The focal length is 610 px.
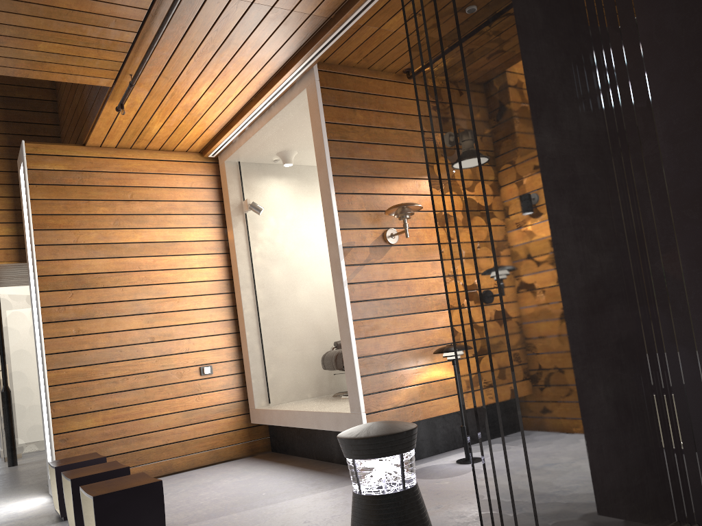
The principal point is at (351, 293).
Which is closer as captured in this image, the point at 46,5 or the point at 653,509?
the point at 653,509

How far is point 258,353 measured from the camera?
19.5 ft

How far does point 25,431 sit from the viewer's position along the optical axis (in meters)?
8.55

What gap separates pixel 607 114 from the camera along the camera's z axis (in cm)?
213

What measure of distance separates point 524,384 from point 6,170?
6.20m

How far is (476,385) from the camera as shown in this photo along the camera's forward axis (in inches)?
73.1

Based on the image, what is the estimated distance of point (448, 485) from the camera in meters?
3.81

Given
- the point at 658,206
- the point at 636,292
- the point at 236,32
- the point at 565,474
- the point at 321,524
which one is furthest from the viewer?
the point at 236,32

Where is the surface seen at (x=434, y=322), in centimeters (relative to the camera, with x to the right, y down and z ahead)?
(65, 23, 475)

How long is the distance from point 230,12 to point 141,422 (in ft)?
11.6

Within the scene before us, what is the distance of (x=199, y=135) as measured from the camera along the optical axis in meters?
5.63

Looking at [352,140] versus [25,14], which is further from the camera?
[352,140]

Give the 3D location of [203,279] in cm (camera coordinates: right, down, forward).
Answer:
(-144, -13, 593)

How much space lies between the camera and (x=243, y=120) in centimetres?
527

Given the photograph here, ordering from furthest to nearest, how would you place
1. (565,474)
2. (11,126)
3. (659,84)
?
(11,126) → (659,84) → (565,474)

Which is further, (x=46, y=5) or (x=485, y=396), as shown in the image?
(x=46, y=5)

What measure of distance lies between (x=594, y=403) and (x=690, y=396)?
0.54m

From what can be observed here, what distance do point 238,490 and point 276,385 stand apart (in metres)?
1.57

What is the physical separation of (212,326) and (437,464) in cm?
264

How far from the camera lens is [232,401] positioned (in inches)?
233

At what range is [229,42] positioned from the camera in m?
4.05

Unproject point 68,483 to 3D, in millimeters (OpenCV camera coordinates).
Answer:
(-1850, 1247, 3971)

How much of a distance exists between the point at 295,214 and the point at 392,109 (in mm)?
1905
